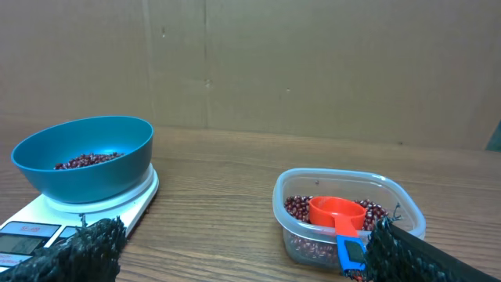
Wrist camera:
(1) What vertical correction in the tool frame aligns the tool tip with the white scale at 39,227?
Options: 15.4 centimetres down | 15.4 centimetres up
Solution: 15.4 centimetres down
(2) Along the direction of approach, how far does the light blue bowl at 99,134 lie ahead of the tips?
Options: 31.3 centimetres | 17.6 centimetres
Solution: 31.3 centimetres
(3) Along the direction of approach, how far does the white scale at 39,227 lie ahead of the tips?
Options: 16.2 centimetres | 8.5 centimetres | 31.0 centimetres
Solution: 16.2 centimetres
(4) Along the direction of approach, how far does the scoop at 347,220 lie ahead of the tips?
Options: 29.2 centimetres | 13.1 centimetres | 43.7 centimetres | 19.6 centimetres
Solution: 13.1 centimetres
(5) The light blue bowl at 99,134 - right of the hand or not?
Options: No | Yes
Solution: No
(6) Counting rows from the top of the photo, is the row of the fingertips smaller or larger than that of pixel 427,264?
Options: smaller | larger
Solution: smaller
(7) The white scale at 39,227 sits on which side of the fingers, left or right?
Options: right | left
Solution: left
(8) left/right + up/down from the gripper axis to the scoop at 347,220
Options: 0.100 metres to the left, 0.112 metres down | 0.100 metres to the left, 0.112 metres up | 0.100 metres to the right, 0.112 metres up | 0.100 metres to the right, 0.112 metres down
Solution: 0.100 metres to the right, 0.112 metres down
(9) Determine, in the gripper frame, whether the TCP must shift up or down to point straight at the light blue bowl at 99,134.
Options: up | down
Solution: down
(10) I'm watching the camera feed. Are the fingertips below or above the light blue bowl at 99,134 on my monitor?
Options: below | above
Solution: below
